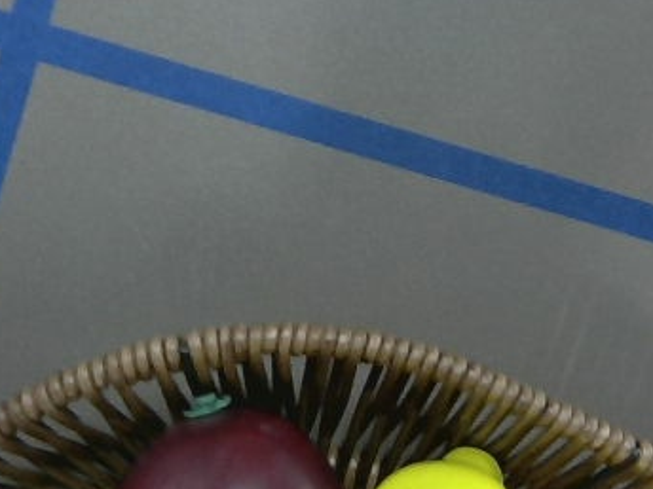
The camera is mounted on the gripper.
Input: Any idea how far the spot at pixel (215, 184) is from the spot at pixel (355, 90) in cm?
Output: 4.5
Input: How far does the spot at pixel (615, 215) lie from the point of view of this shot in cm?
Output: 24.0
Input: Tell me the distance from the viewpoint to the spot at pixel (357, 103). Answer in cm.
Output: 23.3
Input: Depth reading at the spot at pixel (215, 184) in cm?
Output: 23.2
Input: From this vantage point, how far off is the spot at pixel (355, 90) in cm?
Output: 23.3
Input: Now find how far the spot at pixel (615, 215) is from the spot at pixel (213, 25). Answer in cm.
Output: 12.0
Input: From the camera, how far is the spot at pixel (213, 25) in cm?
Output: 23.0
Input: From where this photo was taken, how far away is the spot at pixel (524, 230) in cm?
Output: 23.8
